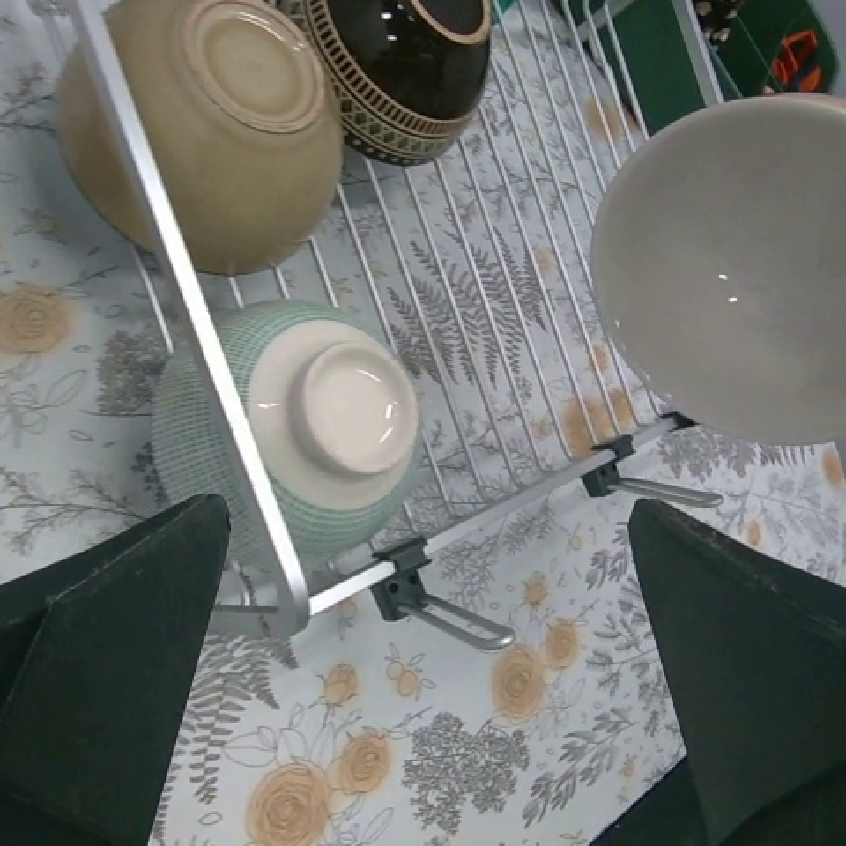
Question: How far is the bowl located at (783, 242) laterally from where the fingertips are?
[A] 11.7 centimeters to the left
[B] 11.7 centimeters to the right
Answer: B

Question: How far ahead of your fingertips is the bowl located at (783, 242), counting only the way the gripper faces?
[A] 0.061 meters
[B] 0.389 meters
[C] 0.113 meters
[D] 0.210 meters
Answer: C

